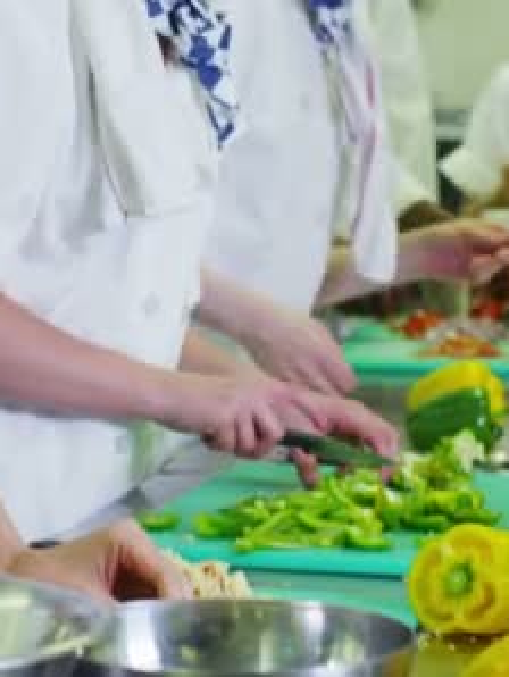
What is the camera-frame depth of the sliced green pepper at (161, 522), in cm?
222.7
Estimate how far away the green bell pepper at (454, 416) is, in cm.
262.1
